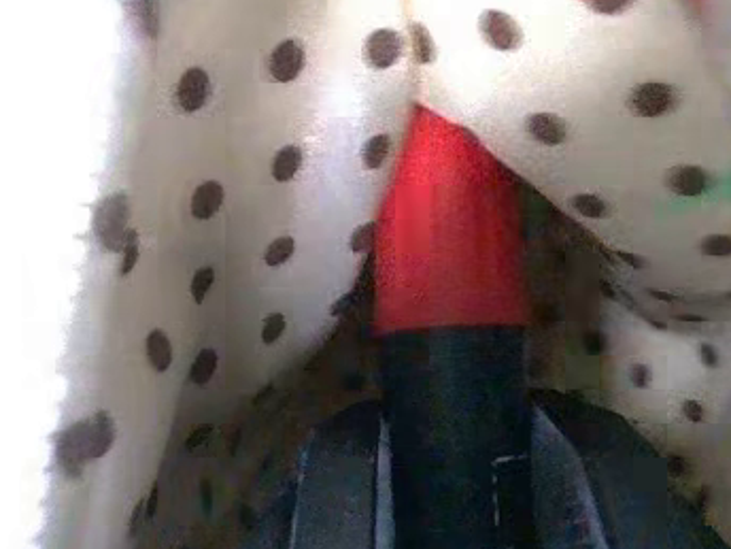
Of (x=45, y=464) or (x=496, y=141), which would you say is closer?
(x=45, y=464)

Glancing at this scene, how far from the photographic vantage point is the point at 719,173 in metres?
0.07

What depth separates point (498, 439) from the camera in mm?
81

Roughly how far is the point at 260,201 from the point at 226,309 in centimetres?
1.1

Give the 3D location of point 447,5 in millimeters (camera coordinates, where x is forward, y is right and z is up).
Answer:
(76, 7, 23)

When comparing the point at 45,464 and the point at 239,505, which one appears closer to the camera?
the point at 45,464

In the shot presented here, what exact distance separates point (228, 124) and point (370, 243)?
0.02m

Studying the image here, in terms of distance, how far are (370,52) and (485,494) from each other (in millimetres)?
43

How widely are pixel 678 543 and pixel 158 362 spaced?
4.4cm

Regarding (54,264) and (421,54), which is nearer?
(54,264)

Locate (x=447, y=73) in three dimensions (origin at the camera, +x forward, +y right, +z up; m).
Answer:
(0.080, 0.008, 0.019)

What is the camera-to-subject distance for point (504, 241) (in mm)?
83

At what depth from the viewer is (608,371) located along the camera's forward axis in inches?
3.97

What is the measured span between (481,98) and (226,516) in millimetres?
49

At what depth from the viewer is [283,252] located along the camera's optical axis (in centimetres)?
8.4

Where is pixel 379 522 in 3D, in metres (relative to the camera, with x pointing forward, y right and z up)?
(0.068, 0.001, -0.020)

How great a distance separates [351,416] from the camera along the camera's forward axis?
0.262 feet

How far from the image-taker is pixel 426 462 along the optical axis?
0.08m

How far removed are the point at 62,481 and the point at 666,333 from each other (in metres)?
0.07

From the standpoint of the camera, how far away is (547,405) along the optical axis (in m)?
0.08

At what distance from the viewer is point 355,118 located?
0.08m
